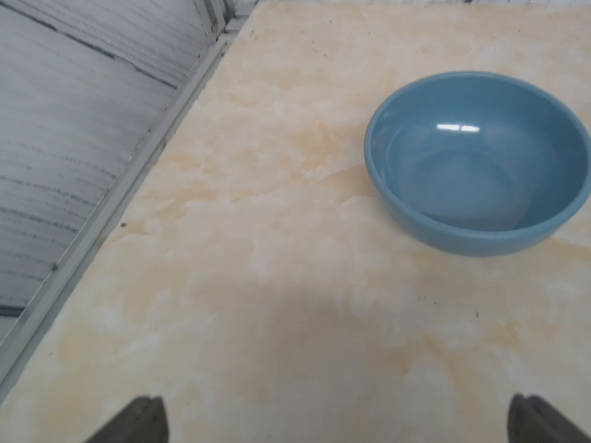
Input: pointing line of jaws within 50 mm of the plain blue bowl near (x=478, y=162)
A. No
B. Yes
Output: A
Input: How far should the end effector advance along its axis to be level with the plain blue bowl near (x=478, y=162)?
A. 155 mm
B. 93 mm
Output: A
